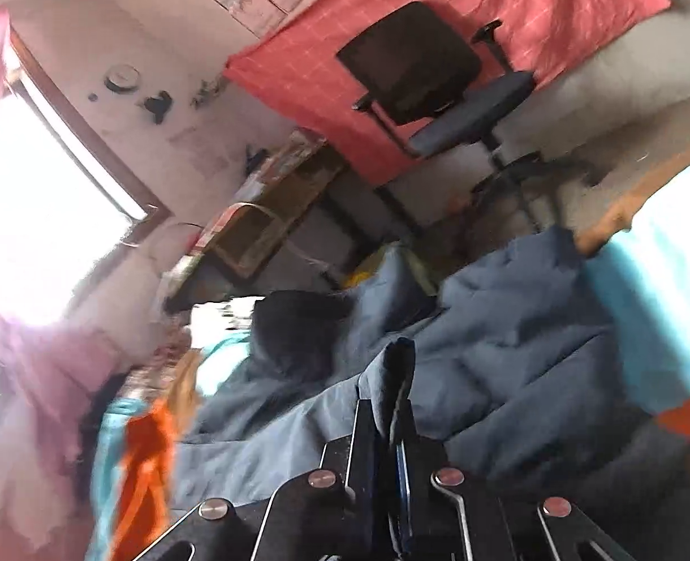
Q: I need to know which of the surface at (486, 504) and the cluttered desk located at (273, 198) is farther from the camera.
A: The cluttered desk located at (273, 198) lies farther out.
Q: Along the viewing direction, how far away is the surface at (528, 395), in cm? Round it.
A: The depth is 16 cm.
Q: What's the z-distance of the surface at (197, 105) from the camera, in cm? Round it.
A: I'd say 152 cm.
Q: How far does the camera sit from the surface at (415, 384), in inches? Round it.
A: Approximately 9 in.
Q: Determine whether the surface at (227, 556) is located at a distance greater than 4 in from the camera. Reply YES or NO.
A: NO
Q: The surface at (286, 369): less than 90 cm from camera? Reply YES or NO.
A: YES
